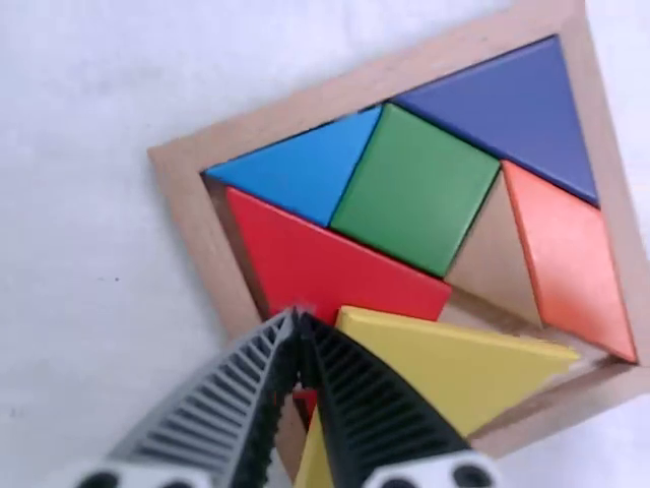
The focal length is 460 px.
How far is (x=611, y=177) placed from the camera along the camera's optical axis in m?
0.121

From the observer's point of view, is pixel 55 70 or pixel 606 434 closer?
pixel 55 70

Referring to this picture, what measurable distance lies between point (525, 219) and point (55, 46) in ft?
0.402

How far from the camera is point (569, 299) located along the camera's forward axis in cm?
12.8

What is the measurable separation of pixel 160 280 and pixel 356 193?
0.056m

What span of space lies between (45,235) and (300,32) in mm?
80

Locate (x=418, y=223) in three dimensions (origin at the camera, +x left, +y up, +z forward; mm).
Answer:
(-27, 4, 121)

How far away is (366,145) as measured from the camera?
0.116 meters

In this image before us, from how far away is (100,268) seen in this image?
0.117 m

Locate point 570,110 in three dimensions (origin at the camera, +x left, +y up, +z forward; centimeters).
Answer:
(-6.5, 3.2, 11.7)

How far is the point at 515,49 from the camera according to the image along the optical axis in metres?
0.114

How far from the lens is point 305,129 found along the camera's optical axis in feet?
0.371

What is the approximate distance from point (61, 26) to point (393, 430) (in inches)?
4.49

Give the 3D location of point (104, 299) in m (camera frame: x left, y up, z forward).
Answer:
(0.054, -0.016, 0.119)

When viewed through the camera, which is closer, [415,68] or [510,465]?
[415,68]

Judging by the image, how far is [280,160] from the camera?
11.4 cm

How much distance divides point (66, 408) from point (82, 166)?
65 millimetres

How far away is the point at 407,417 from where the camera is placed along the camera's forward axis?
3.64 inches

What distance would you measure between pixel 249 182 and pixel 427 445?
2.77 inches

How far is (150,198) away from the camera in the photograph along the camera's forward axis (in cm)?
11.7
